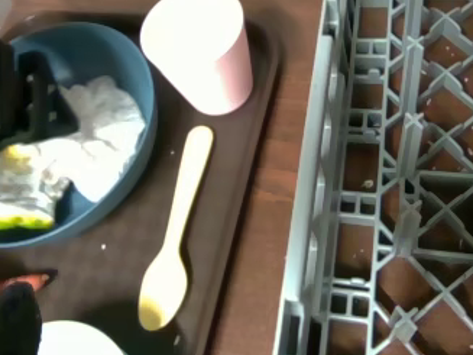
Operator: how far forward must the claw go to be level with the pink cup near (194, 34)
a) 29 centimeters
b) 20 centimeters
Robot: a)
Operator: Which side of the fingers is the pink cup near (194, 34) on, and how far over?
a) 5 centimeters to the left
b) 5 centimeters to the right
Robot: a)
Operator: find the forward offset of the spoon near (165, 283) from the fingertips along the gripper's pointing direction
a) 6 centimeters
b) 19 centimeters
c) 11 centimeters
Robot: b)
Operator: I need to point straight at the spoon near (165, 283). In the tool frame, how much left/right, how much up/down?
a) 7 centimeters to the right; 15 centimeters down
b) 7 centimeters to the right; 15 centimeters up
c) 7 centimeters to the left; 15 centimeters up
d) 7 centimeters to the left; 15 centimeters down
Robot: d)
